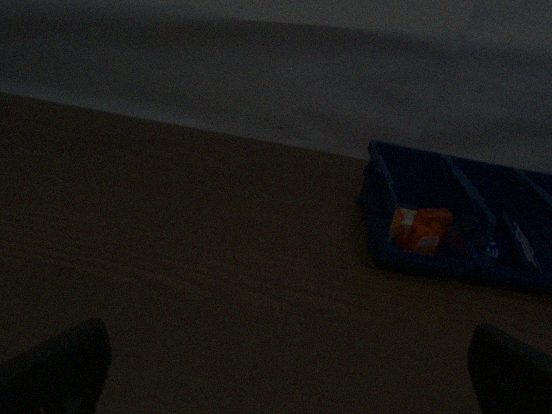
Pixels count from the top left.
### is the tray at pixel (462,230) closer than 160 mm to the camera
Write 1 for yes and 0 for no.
0

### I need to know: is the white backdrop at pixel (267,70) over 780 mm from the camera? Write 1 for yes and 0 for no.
0

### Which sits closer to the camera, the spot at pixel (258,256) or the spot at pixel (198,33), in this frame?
the spot at pixel (258,256)

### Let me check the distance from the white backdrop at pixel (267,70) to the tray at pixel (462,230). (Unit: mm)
349 mm

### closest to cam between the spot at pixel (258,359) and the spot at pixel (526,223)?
the spot at pixel (258,359)

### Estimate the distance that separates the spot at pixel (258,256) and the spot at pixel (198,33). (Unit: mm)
349 mm

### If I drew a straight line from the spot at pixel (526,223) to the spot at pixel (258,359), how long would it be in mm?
356 mm

